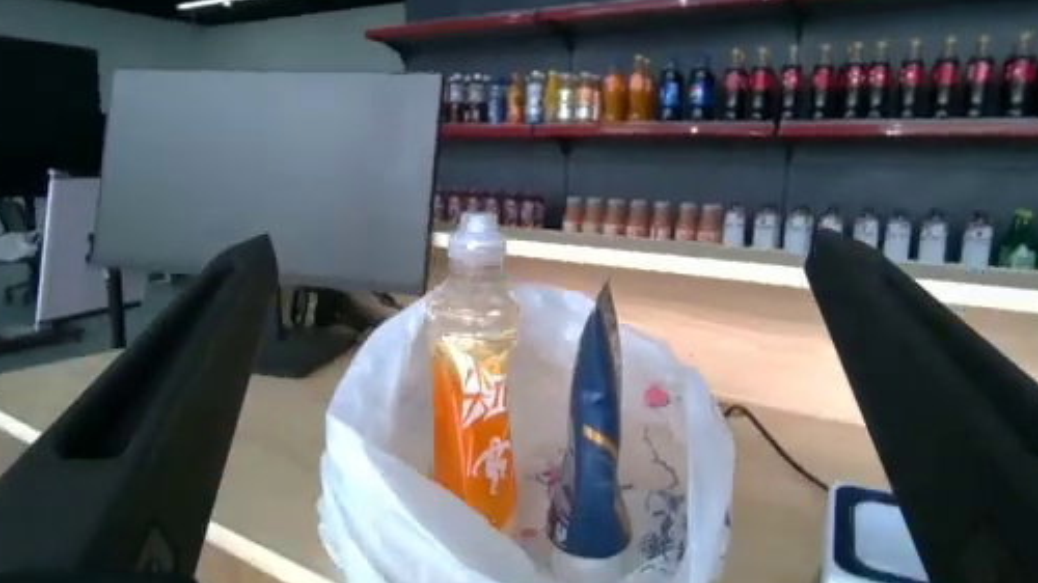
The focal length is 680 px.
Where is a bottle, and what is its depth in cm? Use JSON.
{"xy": [470, 303], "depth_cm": 44.4}
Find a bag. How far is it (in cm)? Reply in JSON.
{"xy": [424, 559], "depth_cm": 34.2}
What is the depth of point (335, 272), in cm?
86.7
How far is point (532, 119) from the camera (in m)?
2.25
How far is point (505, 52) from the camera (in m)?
2.42
